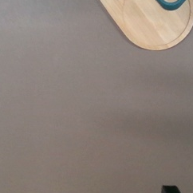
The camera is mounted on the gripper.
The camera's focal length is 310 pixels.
Camera-to-pixel x=81, y=139 range (millimeters)? Answer in JSON.
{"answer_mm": 601}
Could you estimate how far pixel x=82, y=30 is from the camera (millimeters)? Answer in JSON.
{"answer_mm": 560}
Pixel x=55, y=85 — depth (millimeters)? Answer in JSON.
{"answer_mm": 580}
How far apart, point to point, are pixel x=5, y=171 and pixel x=28, y=43 (millimeters)? Answer in JSON.
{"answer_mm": 256}
Quick check: how far is pixel x=81, y=139 from pixel x=109, y=191 (millimeters)? Answer in JSON.
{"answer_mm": 121}
